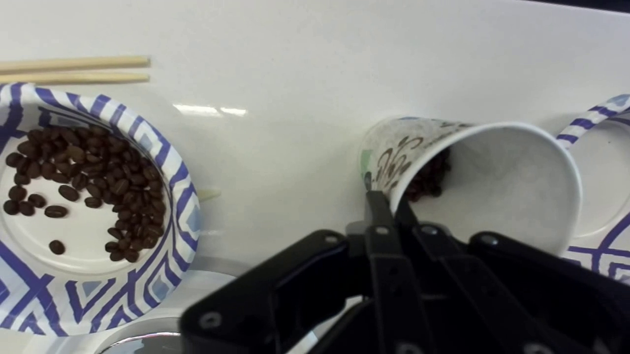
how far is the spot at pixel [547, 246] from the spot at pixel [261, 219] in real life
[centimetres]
17.5 centimetres
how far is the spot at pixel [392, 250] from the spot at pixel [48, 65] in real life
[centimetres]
22.4 centimetres
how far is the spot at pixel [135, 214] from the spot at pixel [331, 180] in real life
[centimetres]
13.4 centimetres
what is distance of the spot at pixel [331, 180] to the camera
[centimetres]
26.1 centimetres
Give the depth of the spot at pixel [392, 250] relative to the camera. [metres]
0.111 metres
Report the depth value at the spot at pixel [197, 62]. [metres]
0.225 metres
